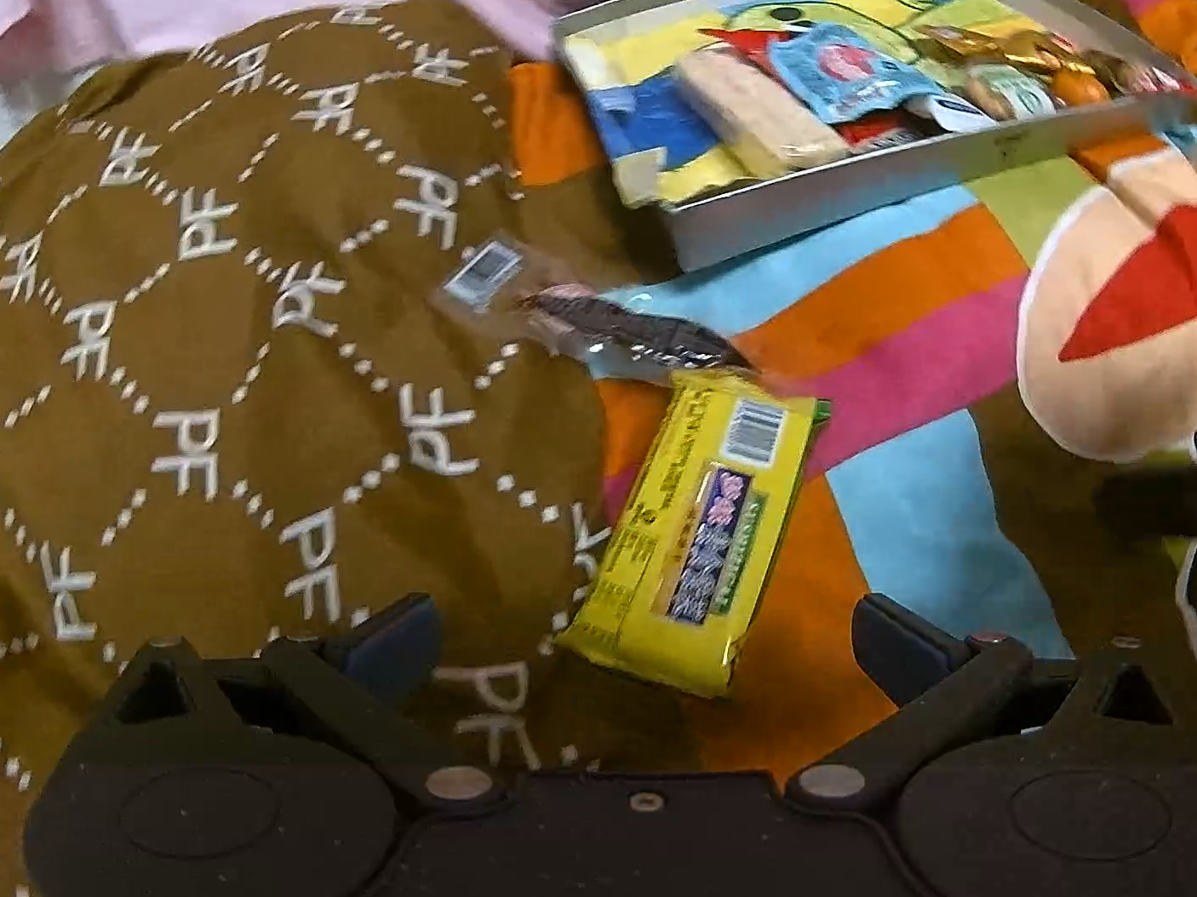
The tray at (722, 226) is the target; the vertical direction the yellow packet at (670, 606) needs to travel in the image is up.
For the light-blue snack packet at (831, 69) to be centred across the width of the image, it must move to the left.
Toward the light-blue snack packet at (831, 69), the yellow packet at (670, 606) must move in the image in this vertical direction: up.
